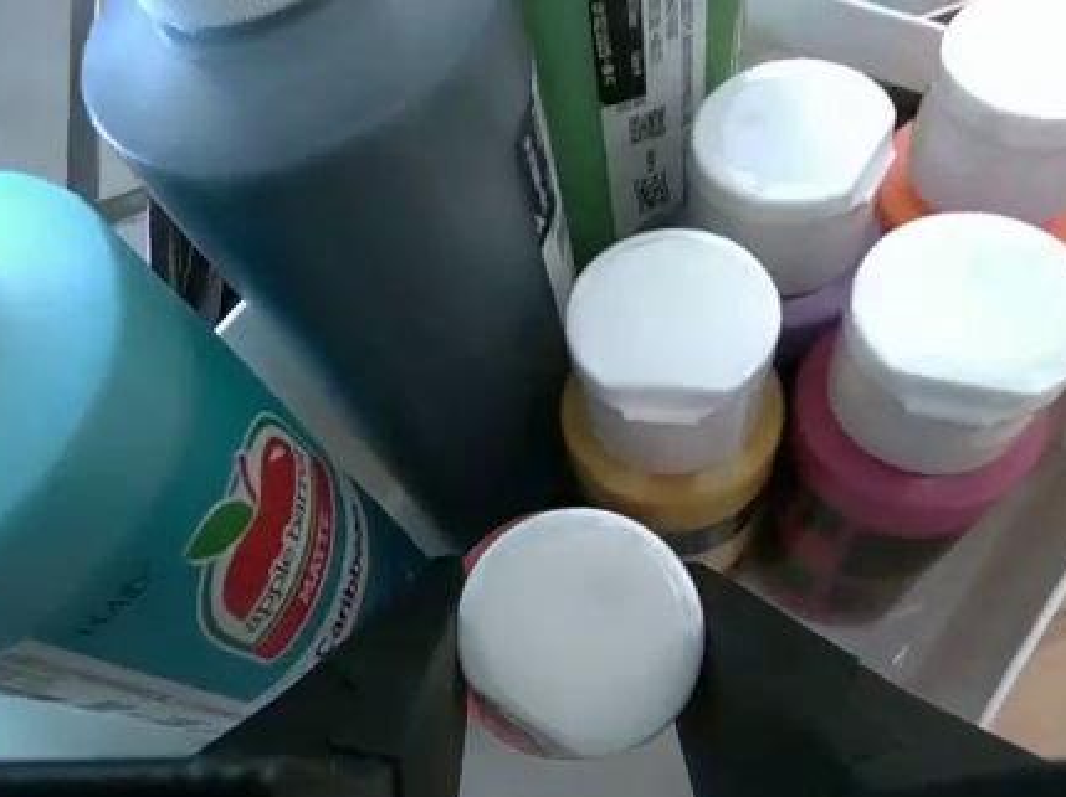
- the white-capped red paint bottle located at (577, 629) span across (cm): 2.6
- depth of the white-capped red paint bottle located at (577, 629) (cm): 8.6
